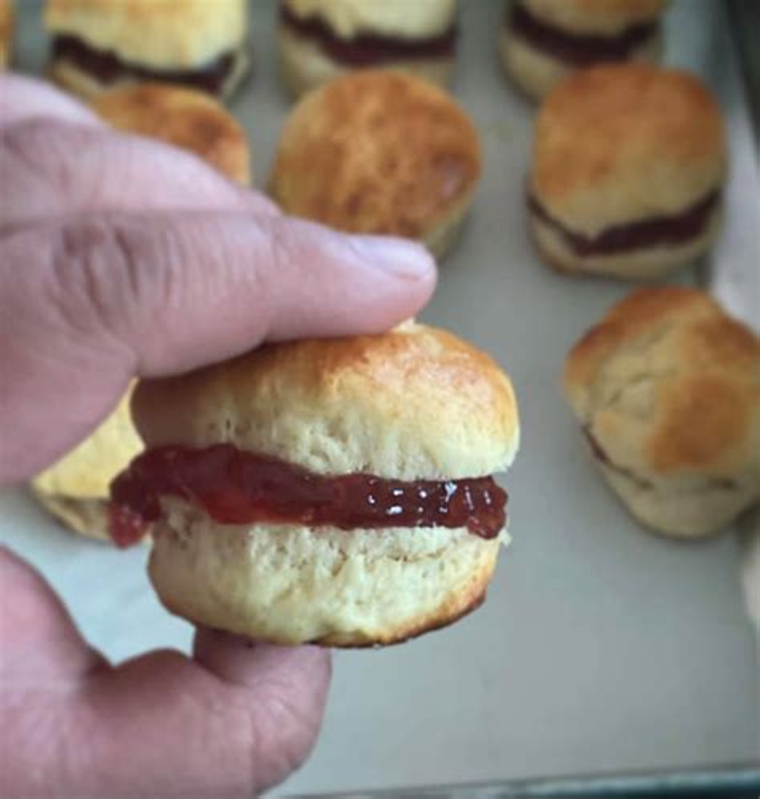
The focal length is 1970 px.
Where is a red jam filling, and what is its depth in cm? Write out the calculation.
Pixel: (294, 496)
Endpoints: (111, 486), (505, 506)
Size in the image = sqrt((505 - 111)^2 + (506 - 486)^2) = 395 px
Real size ≈ 5.1 cm
Depth = focal length * real size / size in the image = 1970 * 5.1 / 395 = 25.4 cm
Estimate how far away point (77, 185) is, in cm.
34.5
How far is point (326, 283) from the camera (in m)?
0.268
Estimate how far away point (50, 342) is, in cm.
27.5
